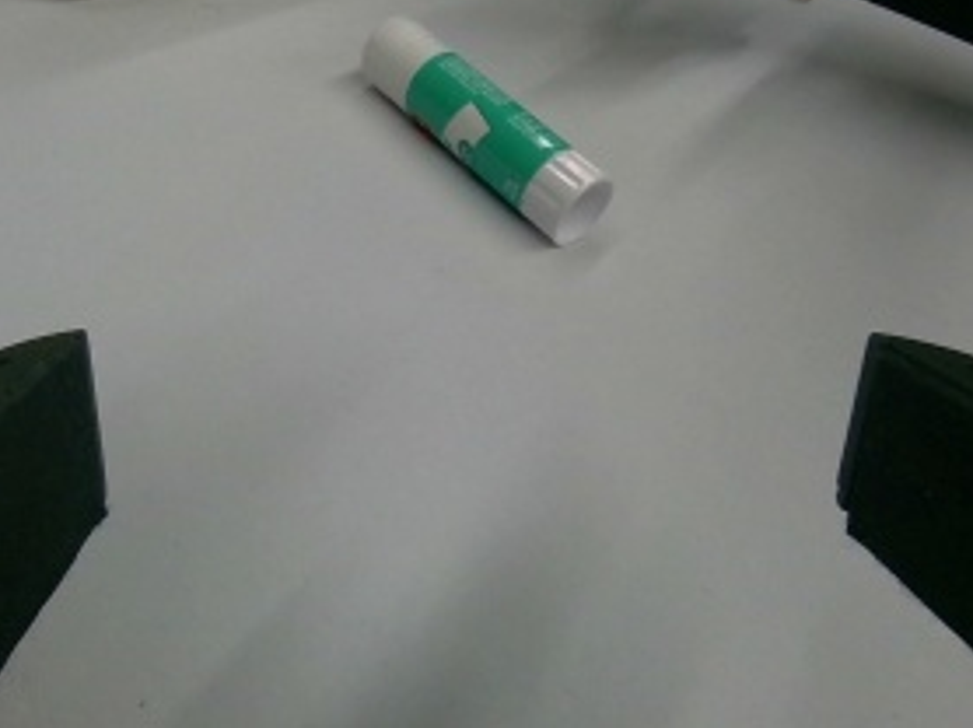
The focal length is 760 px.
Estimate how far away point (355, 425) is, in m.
0.170
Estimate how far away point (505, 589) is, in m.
0.151
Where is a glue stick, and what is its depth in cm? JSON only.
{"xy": [491, 127], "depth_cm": 23.1}
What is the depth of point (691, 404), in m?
0.200
